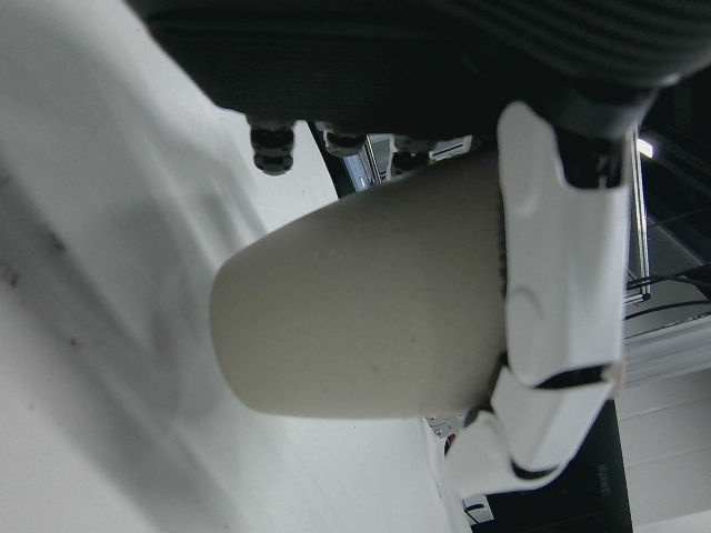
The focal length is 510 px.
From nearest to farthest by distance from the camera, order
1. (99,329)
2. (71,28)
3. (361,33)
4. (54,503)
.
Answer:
(361,33) → (54,503) → (99,329) → (71,28)

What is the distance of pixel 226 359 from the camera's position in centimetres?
14.1

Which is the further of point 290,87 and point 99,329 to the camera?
point 99,329

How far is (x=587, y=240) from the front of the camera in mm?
75

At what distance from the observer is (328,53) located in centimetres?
8.2

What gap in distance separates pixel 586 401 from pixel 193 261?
15.2cm

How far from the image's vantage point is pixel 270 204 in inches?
12.46

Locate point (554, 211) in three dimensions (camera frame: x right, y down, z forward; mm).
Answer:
(29, -8, 76)

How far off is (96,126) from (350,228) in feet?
0.32

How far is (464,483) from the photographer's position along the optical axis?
0.359 ft

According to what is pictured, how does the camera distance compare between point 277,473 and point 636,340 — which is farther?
point 636,340

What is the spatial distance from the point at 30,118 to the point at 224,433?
11.4 cm

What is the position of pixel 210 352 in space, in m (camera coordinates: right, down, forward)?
(-0.053, 0.032, 0.187)

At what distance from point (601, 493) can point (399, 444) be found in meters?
0.93

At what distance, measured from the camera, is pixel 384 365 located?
0.11 metres

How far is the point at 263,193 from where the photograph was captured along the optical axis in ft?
1.01

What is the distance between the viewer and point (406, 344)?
4.33 inches

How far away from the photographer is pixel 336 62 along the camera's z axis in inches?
3.28

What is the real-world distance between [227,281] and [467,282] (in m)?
0.07

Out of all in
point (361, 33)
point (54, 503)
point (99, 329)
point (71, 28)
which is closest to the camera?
point (361, 33)

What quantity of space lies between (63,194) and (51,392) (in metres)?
0.05

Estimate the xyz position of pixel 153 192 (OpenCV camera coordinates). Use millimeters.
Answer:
(-72, -25, 183)

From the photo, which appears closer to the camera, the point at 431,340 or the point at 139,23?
the point at 431,340
